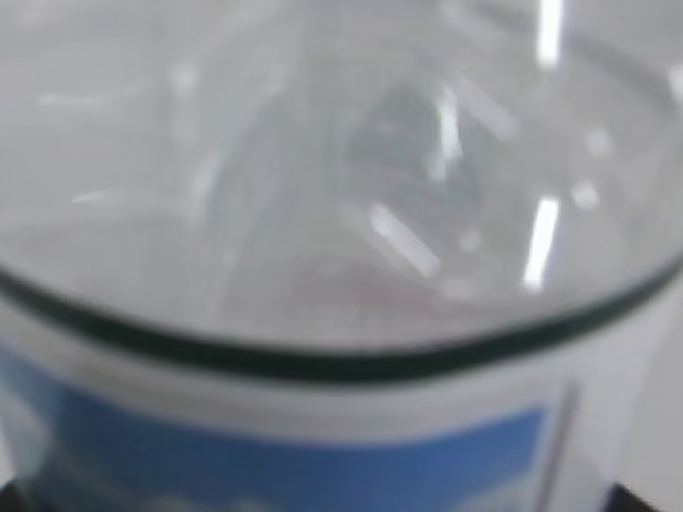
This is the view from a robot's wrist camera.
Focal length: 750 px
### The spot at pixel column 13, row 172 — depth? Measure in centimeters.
27.3 centimeters.

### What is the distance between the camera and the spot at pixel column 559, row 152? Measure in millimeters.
273 millimeters.

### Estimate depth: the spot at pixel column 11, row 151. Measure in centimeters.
27.3 centimeters.

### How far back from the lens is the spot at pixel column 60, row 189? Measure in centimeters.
27.5 centimeters.

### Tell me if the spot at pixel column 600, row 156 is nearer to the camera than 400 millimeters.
Yes.

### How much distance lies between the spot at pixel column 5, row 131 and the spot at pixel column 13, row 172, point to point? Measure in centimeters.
1.5 centimeters.

